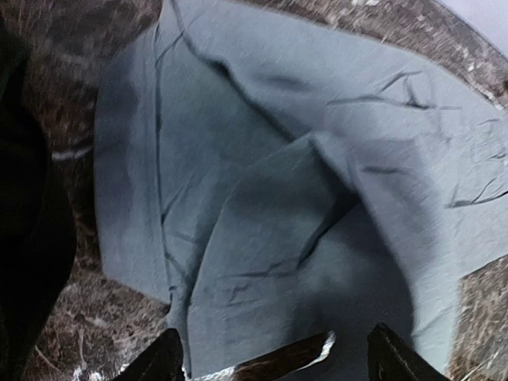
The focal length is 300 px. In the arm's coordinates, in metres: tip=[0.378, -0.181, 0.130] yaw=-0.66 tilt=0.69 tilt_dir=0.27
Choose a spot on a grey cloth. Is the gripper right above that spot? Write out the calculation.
Grey cloth: at (208, 97)
Going straight down, the gripper lands at: (206, 286)
Offset right in the image ≈ 0.000 m
Offset up in the image ≈ 0.128 m
Image right, in the arm's axes = (cos(yaw), sin(yaw)) = (cos(-0.66), sin(-0.66)) = (0.790, -0.613)
Image up, in the arm's axes = (-sin(yaw), cos(yaw)) = (0.613, 0.790)
Move = offset right × image right + offset up × image up = 0.000 × (0.790, -0.613) + 0.128 × (0.613, 0.790) = (0.078, 0.101) m
Goal = tip + move = (0.378, -0.181) + (0.078, 0.101) = (0.456, -0.080) m
Distance to move = √(0.078² + 0.101²) = 0.128 m
Lined up (within 0.02 m)? 0.128 ≥ 0.02, so no
